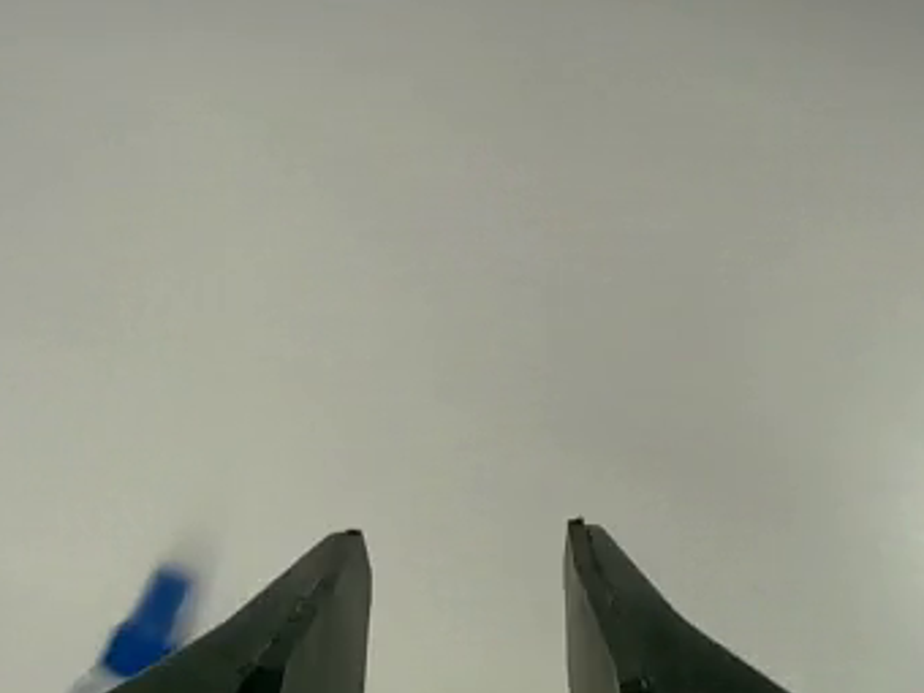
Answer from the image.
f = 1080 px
the blue cap at (x=145, y=637) horizontal side vs hand ... left
axial distance tip to the blue cap at (x=145, y=637) ... 0.098m
